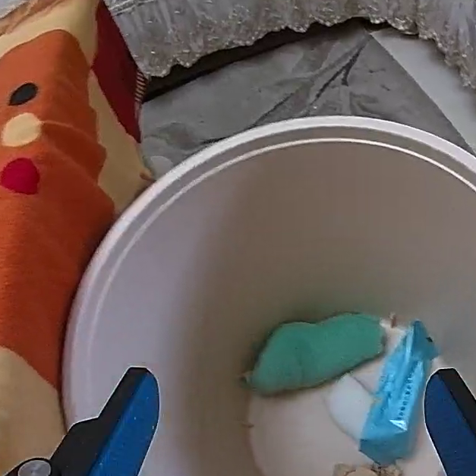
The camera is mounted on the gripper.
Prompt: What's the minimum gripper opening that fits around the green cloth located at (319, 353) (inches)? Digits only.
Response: 2.4

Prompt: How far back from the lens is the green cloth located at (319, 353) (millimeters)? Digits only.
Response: 425

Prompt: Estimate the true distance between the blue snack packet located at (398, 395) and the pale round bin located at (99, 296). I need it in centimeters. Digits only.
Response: 26.6

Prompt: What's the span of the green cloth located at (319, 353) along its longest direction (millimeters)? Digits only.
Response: 129

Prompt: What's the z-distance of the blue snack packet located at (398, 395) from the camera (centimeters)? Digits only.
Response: 39.0

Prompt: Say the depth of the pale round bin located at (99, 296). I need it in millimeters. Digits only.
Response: 257

